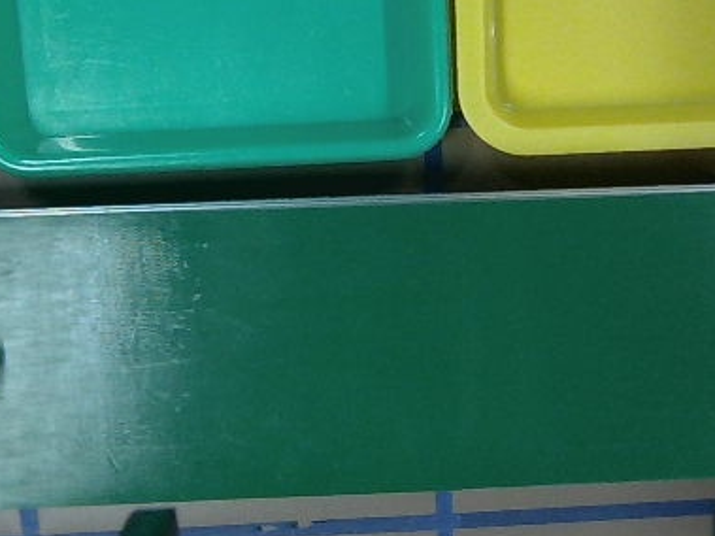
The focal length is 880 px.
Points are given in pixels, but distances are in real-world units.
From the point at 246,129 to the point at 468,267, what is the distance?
14.8cm

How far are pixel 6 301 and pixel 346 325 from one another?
6.51 inches

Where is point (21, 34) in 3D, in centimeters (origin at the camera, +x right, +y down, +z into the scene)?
(-18.1, -12.5, 46.9)

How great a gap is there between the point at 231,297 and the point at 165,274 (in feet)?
0.11

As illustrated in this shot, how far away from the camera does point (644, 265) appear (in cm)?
42.7

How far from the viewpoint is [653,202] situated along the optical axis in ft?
1.38

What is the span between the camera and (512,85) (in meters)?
0.47

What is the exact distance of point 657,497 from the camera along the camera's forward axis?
53.0 cm

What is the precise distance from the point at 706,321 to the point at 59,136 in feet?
1.16

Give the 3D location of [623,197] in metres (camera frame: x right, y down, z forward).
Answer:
(0.128, -0.034, 0.419)

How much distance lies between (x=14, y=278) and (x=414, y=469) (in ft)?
0.71

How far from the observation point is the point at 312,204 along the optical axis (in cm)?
42.2

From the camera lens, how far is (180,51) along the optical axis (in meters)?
0.47

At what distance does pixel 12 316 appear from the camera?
0.43 m

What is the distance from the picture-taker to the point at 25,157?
18.29 inches

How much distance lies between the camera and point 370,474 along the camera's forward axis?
1.471 feet

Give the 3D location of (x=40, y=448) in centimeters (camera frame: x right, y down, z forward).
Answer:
(-15.8, 8.9, 44.7)

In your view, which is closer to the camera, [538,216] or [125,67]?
[538,216]

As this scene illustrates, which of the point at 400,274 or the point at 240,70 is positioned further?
the point at 240,70

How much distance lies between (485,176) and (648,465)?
17.3cm
